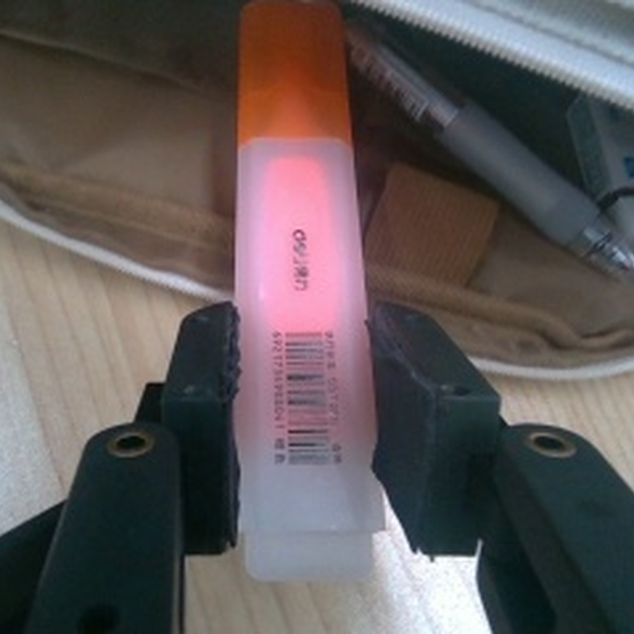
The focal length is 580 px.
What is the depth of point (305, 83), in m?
0.105
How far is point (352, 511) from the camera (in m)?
0.081
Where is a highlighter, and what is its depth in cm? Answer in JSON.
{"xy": [310, 492], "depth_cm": 8.1}
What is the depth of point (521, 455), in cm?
6.3
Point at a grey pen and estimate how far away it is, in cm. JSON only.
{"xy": [563, 212], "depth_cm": 13.7}
